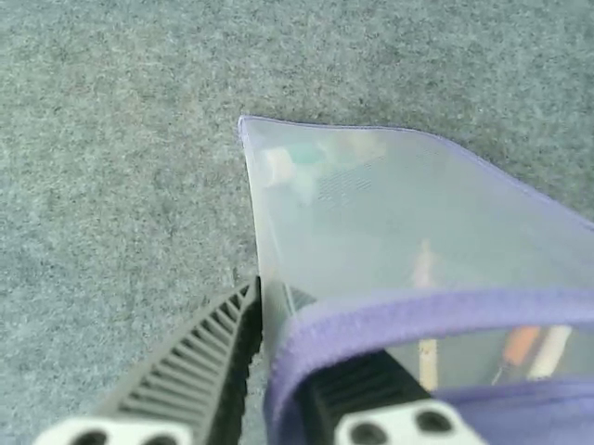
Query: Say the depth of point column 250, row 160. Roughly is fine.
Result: approx. 27 cm
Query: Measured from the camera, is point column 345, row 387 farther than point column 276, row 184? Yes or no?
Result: no
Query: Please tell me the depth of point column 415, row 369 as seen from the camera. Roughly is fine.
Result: approx. 26 cm
